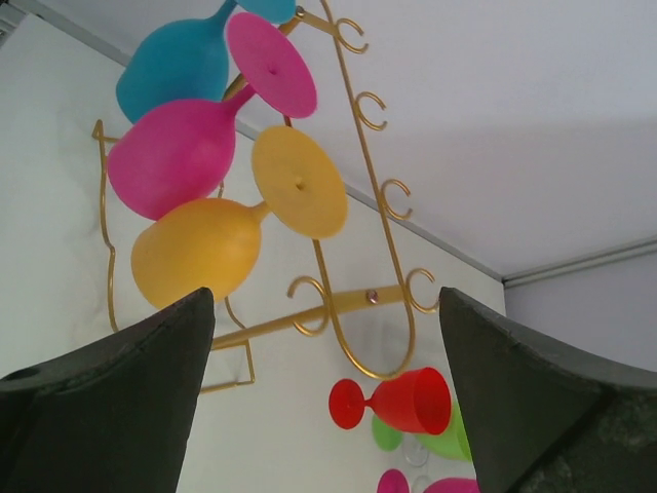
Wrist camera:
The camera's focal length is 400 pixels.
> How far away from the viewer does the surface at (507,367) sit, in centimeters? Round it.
It's about 9 centimeters away.
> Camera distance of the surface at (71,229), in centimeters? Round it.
Around 47 centimeters.
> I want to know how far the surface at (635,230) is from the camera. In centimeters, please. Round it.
85 centimeters.
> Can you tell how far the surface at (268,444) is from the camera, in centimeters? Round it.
53 centimeters.
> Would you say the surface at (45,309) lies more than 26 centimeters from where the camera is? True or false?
True.
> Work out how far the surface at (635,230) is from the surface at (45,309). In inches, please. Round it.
roughly 41 inches
